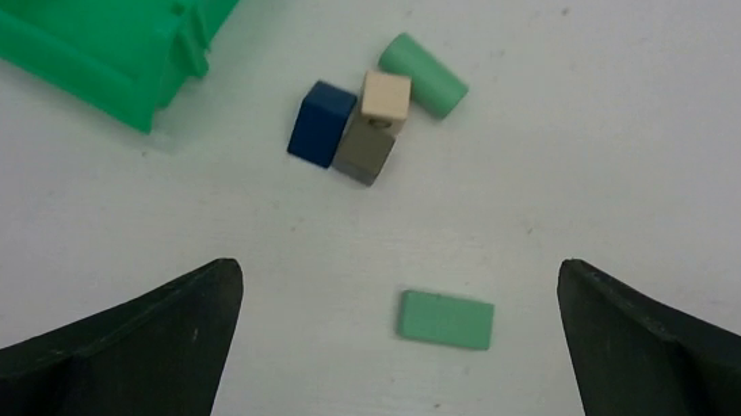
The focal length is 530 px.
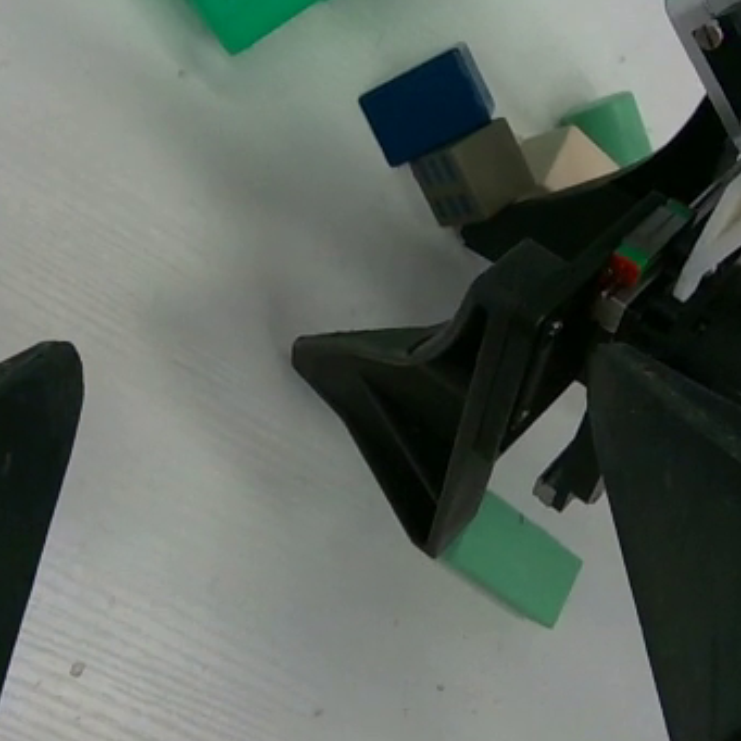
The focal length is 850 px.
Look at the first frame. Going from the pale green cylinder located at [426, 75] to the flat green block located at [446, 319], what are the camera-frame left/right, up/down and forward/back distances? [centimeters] 1.3 centimetres right, then 15.6 centimetres down, then 1.3 centimetres back
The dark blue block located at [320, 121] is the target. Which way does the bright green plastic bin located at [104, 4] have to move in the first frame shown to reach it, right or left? Right
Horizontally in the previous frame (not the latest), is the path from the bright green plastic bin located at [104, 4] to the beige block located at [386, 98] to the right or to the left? Right
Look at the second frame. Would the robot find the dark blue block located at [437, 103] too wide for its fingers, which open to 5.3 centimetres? No
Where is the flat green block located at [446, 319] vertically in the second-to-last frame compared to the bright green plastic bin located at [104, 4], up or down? Down
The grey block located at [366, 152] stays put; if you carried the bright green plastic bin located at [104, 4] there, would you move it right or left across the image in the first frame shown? Right
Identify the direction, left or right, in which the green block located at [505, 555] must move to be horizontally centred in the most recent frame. Left
